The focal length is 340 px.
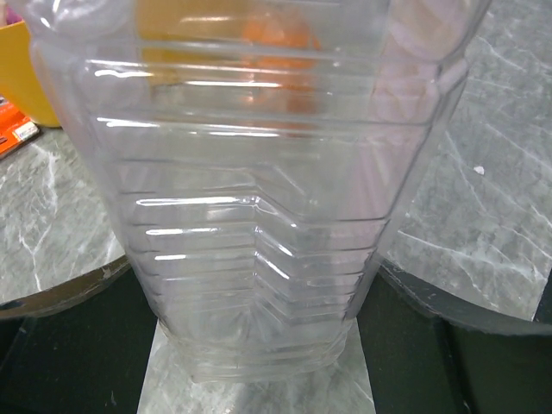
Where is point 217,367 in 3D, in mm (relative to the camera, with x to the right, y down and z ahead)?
(-23, 63, 134)

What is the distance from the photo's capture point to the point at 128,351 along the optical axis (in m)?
0.11

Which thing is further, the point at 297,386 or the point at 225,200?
the point at 297,386

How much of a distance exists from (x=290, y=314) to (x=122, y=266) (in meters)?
0.06

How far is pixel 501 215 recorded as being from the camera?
26.9cm

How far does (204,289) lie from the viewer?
4.08 inches

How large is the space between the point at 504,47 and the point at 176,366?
458 millimetres

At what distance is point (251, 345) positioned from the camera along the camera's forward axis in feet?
0.40

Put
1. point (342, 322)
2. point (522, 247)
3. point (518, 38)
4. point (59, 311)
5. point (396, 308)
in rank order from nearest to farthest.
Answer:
point (59, 311), point (396, 308), point (342, 322), point (522, 247), point (518, 38)

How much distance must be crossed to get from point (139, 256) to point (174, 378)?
170 mm

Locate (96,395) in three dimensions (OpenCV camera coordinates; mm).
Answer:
(-47, 49, 87)

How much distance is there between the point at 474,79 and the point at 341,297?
13.66 inches

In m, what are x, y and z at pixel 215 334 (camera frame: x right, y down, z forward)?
(-0.021, 0.044, 0.117)

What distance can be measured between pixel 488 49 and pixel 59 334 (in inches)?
18.25

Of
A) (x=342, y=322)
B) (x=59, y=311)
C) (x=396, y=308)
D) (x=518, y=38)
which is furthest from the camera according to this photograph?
(x=518, y=38)

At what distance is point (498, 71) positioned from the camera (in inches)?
13.95

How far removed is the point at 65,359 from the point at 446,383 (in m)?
0.08

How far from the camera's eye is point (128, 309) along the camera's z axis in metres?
0.11

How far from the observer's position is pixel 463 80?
338 mm

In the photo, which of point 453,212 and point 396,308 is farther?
point 453,212

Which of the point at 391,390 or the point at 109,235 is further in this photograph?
the point at 109,235

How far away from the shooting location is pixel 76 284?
3.59 inches

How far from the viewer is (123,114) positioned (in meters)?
0.07
